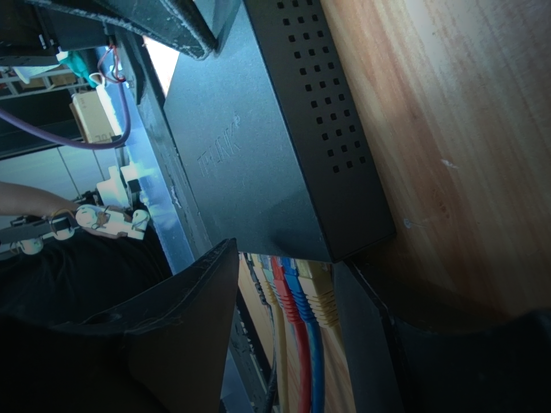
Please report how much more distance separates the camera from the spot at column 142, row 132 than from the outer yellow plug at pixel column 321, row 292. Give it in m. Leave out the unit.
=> 0.406
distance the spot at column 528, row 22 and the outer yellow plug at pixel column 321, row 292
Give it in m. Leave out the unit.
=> 0.105
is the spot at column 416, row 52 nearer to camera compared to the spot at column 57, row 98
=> Yes
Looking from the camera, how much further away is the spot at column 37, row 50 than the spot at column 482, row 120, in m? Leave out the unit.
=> 0.311
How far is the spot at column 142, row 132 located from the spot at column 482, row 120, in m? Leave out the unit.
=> 0.533
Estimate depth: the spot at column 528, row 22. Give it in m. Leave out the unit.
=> 0.063
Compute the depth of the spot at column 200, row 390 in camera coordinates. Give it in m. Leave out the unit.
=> 0.091
